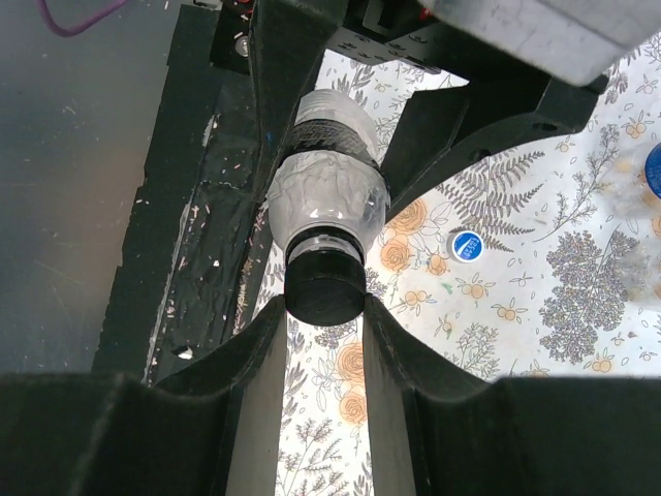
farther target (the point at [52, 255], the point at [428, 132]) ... The point at [52, 255].
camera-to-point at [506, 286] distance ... 37.2 centimeters.
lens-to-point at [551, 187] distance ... 37.3 centimeters.
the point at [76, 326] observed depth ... 39.6 centimeters.
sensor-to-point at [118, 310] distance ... 39.3 centimeters.
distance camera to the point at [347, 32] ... 15.3 centimeters.
